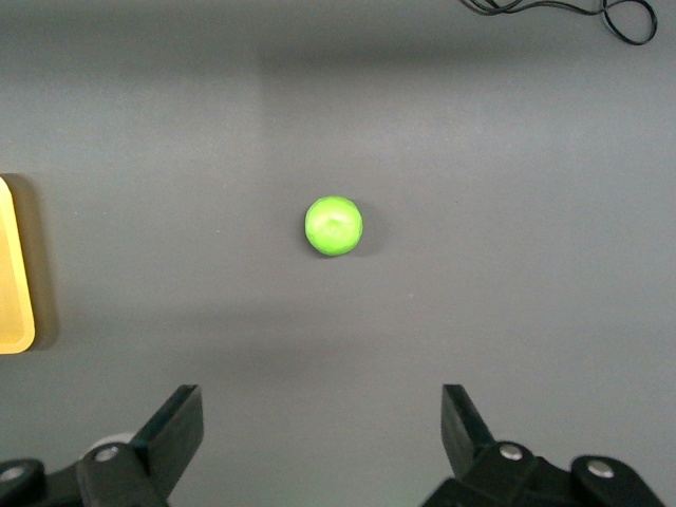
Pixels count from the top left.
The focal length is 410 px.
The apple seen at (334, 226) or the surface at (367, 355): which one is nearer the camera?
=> It's the apple seen at (334, 226).
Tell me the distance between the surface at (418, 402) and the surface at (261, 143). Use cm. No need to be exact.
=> It comes to 45 centimetres.
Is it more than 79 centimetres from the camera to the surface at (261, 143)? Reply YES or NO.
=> NO
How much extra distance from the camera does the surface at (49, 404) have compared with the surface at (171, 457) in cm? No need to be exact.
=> The surface at (49, 404) is farther by 51 centimetres.
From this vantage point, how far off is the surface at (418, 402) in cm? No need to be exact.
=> About 62 centimetres from the camera.
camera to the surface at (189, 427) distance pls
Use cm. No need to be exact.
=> It's about 14 centimetres away.
